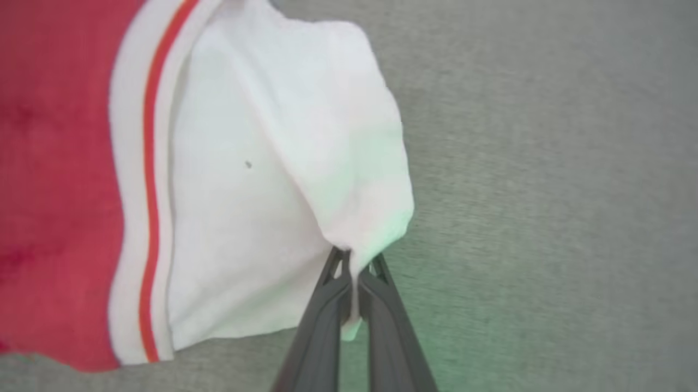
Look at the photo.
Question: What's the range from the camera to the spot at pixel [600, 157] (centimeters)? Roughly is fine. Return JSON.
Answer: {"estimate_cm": 15}

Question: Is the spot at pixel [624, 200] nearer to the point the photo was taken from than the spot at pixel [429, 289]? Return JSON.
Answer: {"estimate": false}

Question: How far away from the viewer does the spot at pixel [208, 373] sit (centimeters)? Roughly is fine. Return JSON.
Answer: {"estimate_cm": 11}

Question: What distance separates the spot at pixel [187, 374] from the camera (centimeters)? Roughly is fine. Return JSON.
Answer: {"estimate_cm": 11}

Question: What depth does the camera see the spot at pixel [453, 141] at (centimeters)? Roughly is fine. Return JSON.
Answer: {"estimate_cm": 14}

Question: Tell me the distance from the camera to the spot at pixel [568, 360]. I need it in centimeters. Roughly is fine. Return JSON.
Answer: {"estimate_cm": 12}

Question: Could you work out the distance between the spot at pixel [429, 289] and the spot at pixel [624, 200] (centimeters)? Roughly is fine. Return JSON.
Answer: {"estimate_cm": 13}

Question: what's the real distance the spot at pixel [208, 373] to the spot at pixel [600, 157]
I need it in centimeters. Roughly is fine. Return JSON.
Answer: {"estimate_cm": 23}

